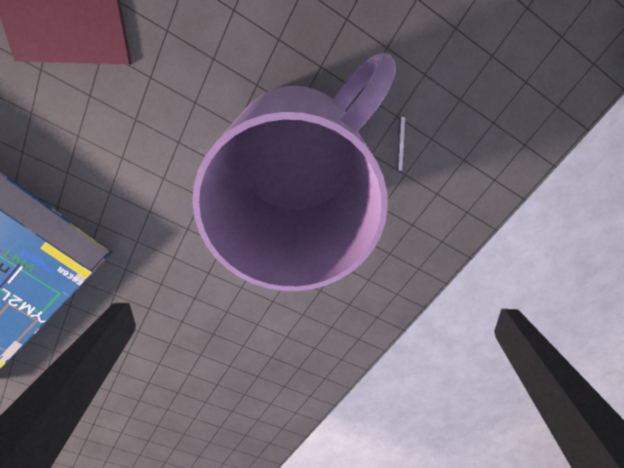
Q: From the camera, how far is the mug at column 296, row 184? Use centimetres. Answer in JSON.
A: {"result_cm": 26.9}
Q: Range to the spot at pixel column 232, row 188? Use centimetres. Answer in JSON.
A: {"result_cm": 23.6}
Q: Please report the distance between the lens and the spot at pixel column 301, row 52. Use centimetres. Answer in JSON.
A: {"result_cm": 23.2}
